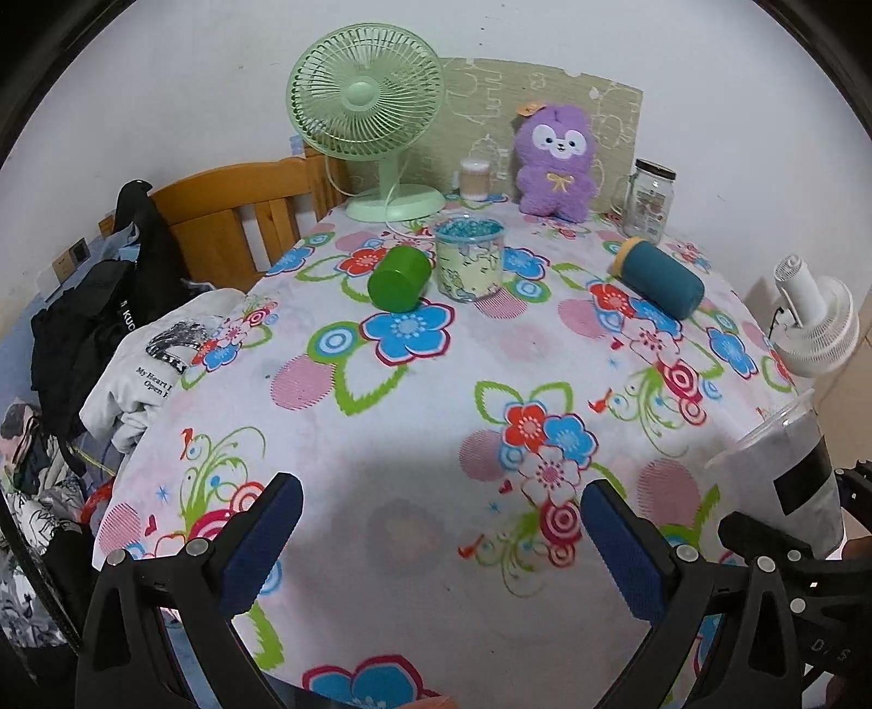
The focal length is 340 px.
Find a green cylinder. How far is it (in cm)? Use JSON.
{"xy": [398, 281], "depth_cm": 28.8}
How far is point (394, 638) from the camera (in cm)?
13.5
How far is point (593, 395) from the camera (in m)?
0.244
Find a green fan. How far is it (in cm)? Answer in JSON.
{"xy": [392, 99], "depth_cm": 31.2}
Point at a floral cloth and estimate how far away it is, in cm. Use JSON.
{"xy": [443, 437], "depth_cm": 22.3}
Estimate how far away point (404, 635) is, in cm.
13.6
